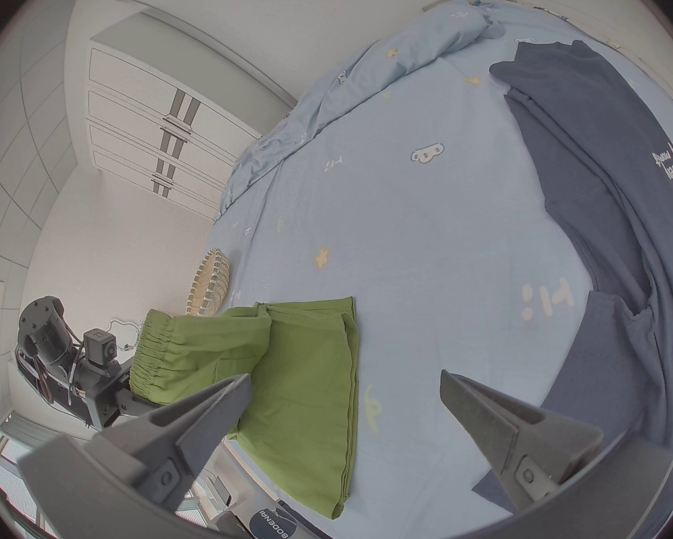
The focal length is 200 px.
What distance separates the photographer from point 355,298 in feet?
0.890

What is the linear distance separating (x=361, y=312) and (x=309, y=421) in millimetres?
165

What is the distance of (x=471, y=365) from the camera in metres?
0.153

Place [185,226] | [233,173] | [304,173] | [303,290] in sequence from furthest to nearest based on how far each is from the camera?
[185,226] > [233,173] > [304,173] > [303,290]

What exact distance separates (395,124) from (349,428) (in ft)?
1.649

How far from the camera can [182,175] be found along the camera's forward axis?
5.119 ft

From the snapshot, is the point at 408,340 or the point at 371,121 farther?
the point at 371,121

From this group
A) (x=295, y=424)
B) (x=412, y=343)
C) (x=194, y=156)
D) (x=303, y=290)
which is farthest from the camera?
(x=194, y=156)

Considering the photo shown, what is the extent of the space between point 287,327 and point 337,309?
0.106 metres

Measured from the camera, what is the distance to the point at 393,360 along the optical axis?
205 millimetres

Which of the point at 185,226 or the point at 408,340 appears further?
the point at 185,226

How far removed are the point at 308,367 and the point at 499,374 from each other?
0.758 ft

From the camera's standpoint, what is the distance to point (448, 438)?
0.451 ft

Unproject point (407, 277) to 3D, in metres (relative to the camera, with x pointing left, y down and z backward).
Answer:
(-0.083, 0.009, -0.230)

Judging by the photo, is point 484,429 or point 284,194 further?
point 284,194

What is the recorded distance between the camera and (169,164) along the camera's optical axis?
55.68 inches

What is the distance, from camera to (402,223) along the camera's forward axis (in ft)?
0.857

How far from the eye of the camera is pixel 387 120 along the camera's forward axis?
14.50 inches

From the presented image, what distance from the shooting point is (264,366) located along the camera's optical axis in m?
0.329

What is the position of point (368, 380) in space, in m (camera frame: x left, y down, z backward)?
(-0.036, 0.128, -0.216)

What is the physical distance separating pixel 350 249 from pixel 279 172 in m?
0.534

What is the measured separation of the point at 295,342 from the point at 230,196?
1.050 meters

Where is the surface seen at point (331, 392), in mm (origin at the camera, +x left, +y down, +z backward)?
(6, 154, -233)
